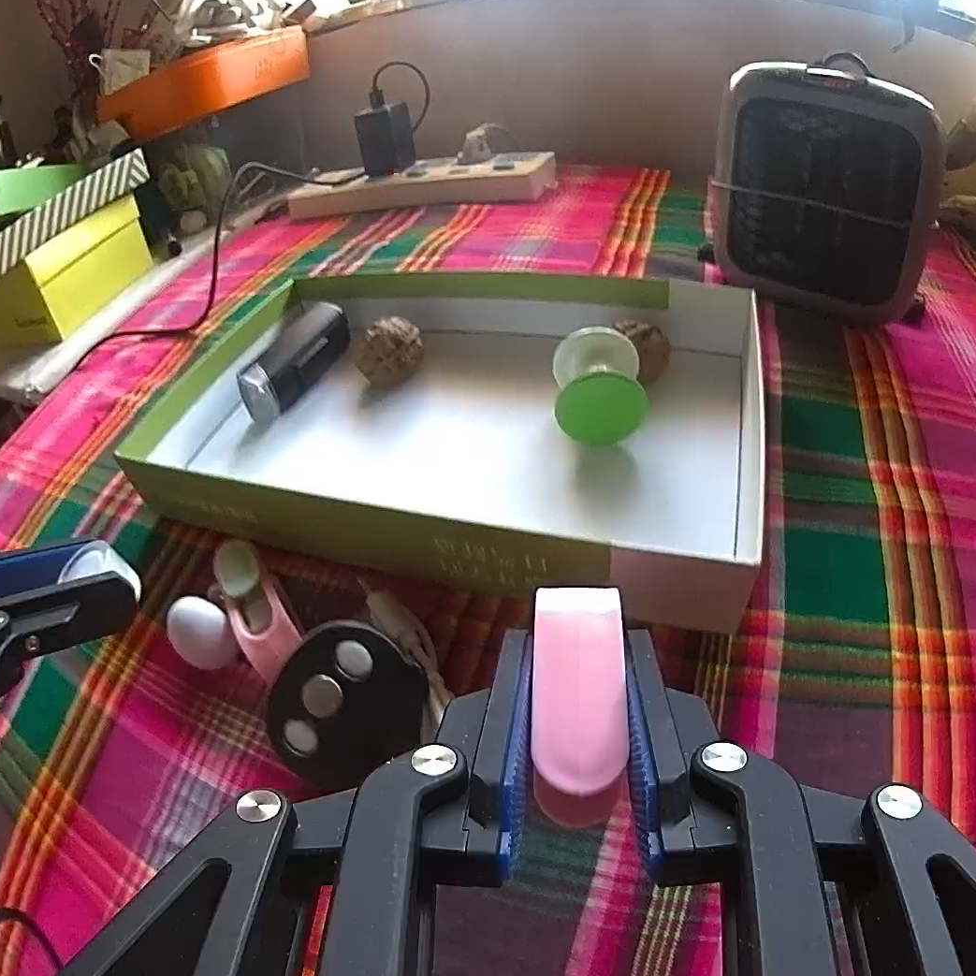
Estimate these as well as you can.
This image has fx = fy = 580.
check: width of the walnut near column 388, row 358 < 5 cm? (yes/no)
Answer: Yes
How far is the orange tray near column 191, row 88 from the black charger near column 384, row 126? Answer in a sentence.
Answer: Going straight from the orange tray near column 191, row 88 to the black charger near column 384, row 126 covers 25.3 cm.
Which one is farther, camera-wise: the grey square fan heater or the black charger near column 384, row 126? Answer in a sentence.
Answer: Of the grey square fan heater and the black charger near column 384, row 126, the one sitting further away is the black charger.
